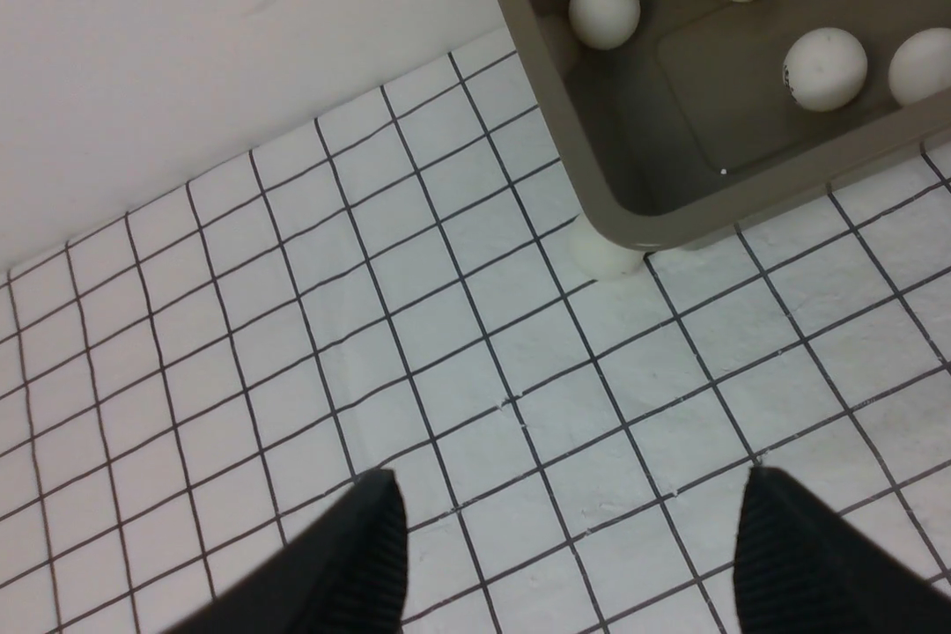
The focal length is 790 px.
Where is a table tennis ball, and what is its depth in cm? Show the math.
Position in the image: (825, 60)
Edge pixels: (805, 34), (846, 104)
Size in the image = sqrt((846 - 805)^2 + (104 - 34)^2) = 81 px
Physical size: about 4.0 cm
Depth = focal length * physical size / size in the image = 790 * 4.0 / 81 = 39.0 cm
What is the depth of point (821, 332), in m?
0.380
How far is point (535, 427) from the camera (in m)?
0.403
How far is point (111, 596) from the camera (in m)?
0.437
